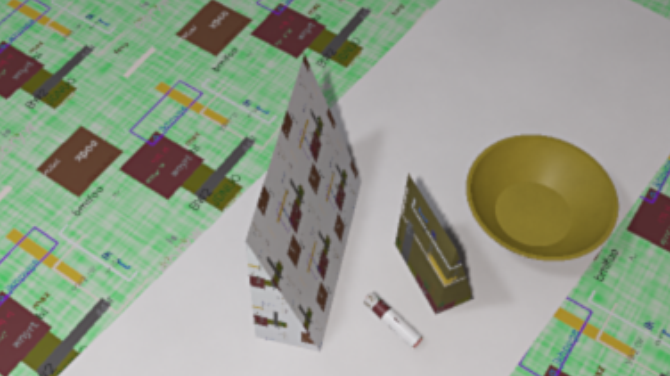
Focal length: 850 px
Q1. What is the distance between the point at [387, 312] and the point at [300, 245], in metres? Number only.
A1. 0.082

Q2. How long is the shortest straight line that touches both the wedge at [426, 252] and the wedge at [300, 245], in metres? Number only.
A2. 0.032

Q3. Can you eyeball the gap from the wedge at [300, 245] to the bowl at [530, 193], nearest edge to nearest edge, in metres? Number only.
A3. 0.077

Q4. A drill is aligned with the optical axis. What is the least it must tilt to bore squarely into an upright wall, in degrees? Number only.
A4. 57

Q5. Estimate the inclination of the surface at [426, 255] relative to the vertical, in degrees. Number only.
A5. 0

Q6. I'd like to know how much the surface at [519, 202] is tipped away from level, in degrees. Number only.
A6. 0

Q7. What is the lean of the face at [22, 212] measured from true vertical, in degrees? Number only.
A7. 90

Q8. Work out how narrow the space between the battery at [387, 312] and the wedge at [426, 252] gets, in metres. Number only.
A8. 0.020

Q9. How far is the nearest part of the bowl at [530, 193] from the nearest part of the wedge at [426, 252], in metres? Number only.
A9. 0.027

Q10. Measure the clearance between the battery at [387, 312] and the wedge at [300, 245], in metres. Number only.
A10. 0.021

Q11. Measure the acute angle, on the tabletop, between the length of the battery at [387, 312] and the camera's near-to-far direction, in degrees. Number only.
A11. 47

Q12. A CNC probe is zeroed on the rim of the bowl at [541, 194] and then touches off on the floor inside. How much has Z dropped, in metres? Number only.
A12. 0.024

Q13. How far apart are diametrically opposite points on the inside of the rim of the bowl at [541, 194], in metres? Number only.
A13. 0.095

